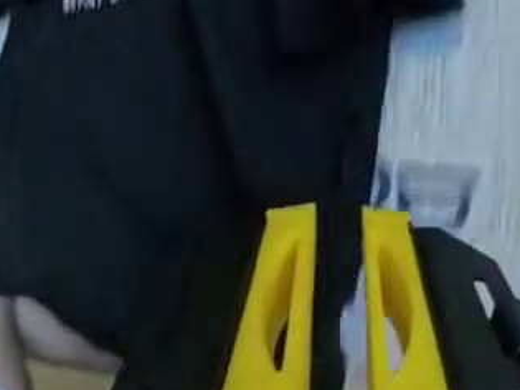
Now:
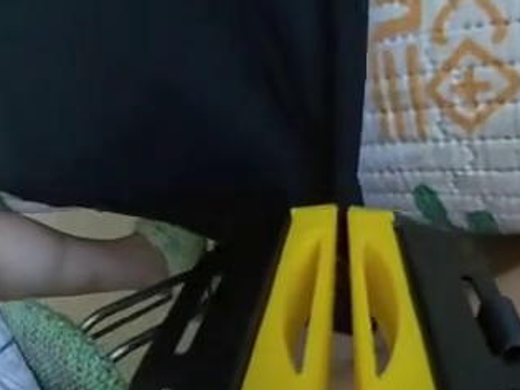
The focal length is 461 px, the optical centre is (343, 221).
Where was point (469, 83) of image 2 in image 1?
out of view
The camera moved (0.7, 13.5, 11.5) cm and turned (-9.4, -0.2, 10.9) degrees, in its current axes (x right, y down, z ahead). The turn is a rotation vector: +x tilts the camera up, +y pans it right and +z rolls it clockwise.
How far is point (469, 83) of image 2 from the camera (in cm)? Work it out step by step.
In image 1: out of view, so can't triangulate
Estimated depth ≈ 16.3 cm
